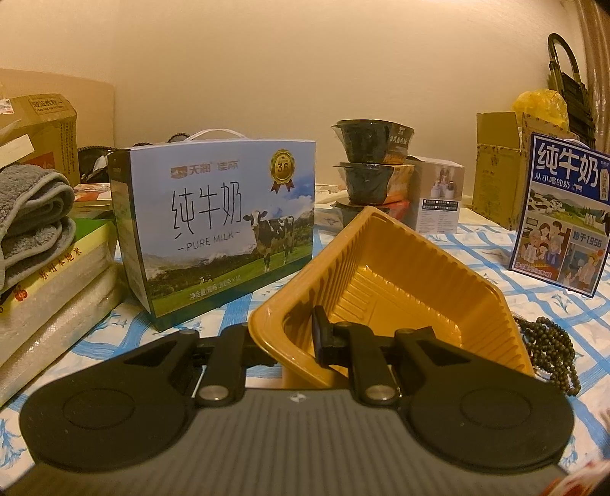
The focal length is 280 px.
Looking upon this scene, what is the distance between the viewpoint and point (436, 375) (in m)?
0.062

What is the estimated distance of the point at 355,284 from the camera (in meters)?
0.295

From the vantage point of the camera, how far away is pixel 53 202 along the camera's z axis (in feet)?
0.759

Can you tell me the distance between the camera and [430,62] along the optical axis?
3.342ft

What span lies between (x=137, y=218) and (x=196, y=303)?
0.127 metres

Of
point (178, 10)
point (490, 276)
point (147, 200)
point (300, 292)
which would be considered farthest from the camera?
point (178, 10)

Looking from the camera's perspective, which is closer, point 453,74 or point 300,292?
point 300,292

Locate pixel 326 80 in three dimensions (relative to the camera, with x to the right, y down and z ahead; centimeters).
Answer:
(12.8, -68.5, 106.8)

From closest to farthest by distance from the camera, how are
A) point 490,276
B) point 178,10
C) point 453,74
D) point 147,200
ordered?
point 147,200 < point 490,276 < point 178,10 < point 453,74

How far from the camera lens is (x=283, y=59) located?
102.9 cm

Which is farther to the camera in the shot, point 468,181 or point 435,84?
point 468,181

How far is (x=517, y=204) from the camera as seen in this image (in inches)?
28.37

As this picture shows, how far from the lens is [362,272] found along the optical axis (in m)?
0.329

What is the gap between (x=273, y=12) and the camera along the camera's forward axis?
939 mm

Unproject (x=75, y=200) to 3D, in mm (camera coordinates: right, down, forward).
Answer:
(-471, -88, 466)

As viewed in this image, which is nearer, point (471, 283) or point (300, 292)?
point (300, 292)

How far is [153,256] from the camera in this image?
0.263 metres

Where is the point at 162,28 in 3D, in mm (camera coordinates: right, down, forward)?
(-617, -984, 925)

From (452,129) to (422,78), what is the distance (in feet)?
0.923

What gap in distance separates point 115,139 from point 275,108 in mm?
793

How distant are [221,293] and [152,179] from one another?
165 mm

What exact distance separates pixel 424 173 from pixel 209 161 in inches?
20.08

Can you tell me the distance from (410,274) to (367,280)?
54 mm
